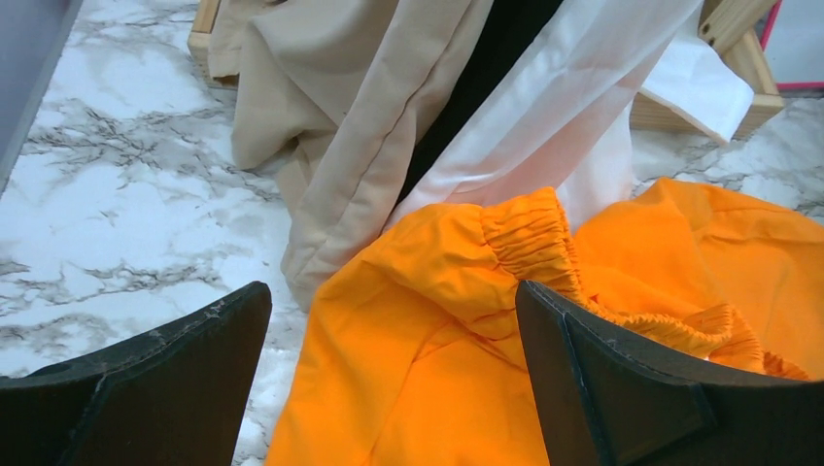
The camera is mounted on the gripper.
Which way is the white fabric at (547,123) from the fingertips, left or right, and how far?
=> Right by 7.5 centimeters.
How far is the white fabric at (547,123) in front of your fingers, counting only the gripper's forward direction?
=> Around 9.9 centimeters.
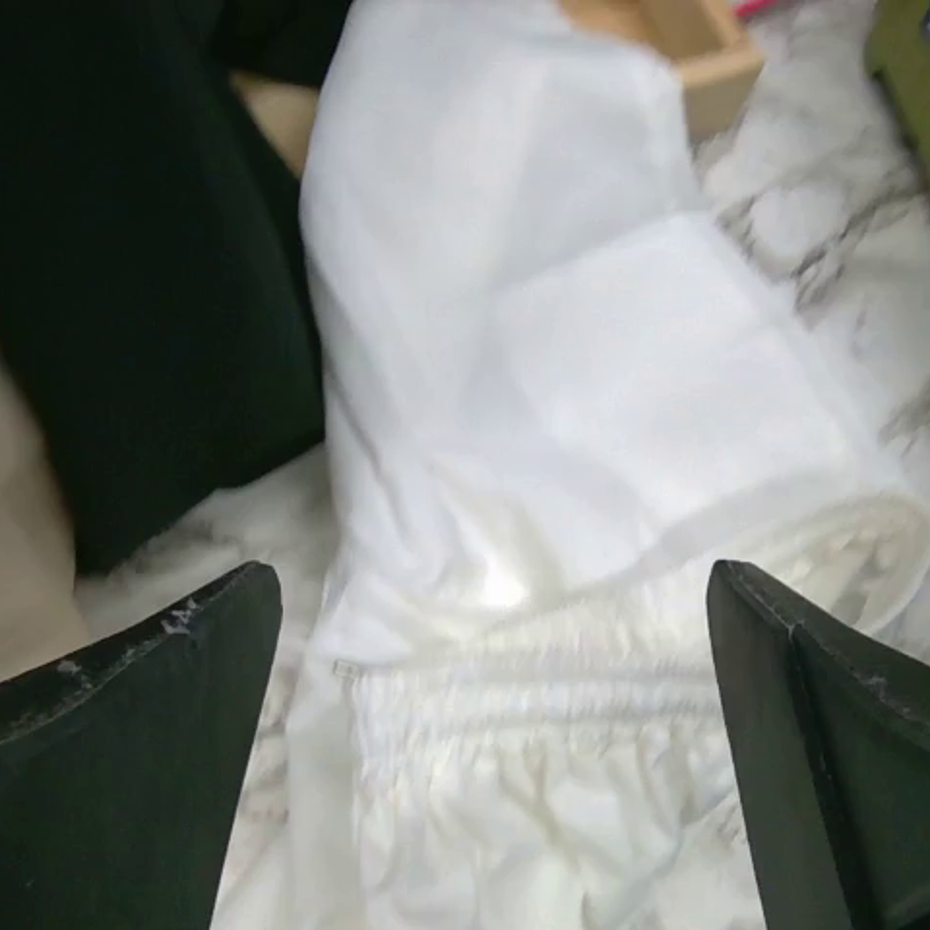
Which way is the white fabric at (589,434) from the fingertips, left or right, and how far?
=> Right by 3.5 centimeters.
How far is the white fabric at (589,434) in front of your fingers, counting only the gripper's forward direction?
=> Around 20.6 centimeters.
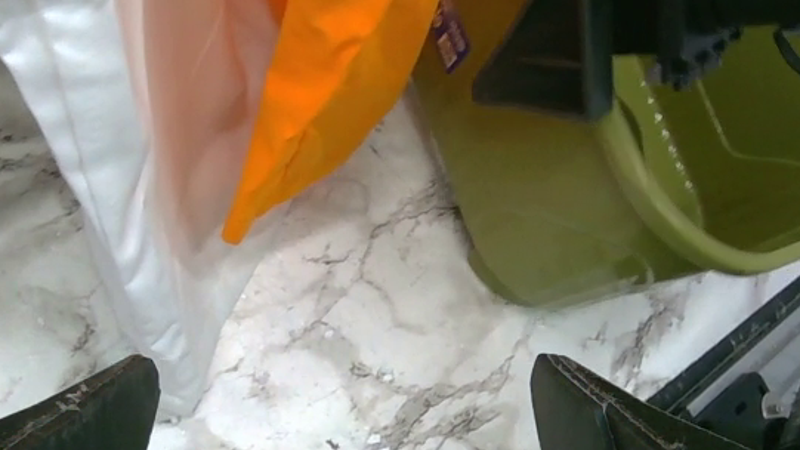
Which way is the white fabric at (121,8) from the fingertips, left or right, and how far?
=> Left by 6.3 centimeters.
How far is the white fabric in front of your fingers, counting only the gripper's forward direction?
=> Around 9.0 centimeters.
